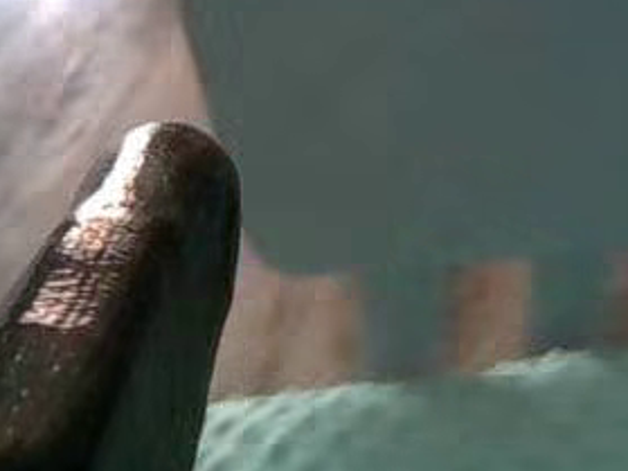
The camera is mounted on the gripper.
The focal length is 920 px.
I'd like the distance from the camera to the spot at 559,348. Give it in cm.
51.9 cm

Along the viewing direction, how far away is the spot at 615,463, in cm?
39.9 cm

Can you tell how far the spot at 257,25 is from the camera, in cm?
37.5 cm

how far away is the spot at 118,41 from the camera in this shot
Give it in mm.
1298 mm

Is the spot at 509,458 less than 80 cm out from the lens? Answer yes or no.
Yes

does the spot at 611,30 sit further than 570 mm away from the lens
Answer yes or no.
No

